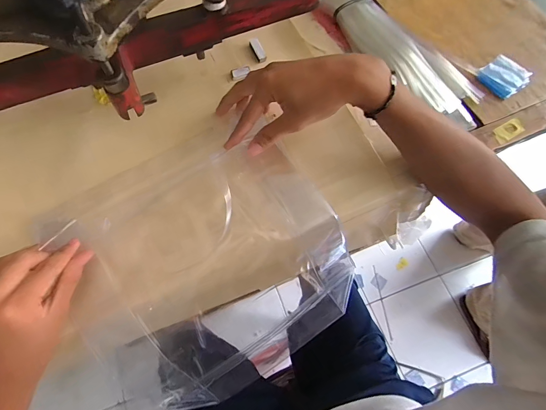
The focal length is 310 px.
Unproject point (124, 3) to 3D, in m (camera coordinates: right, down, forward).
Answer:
(-0.123, -0.166, 0.234)

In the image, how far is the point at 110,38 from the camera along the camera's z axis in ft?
0.72

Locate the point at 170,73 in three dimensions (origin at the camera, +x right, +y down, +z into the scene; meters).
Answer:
(-0.138, -0.177, 0.392)

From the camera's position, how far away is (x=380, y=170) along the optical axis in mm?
363

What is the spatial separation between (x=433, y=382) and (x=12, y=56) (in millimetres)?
1414

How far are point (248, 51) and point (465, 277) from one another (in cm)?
122.0

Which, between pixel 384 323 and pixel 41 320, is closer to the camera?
pixel 41 320

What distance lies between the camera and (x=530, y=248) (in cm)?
32.3

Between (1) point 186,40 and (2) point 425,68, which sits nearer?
(1) point 186,40

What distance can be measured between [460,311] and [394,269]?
308 mm

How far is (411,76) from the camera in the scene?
391 mm

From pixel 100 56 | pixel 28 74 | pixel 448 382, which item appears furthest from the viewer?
pixel 448 382

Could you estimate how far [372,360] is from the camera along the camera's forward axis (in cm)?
53.2

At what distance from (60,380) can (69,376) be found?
0.03 metres

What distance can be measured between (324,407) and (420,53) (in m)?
0.56

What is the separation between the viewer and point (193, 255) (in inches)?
12.17

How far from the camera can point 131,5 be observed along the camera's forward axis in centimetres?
23.4

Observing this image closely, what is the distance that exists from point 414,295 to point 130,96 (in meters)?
1.27

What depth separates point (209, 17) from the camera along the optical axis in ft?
1.02

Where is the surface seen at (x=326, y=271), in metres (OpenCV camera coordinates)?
(0.062, 0.078, 0.380)

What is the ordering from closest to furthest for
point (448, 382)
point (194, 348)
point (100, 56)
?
1. point (100, 56)
2. point (194, 348)
3. point (448, 382)

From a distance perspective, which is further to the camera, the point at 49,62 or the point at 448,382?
the point at 448,382

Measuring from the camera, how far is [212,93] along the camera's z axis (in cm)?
38.2
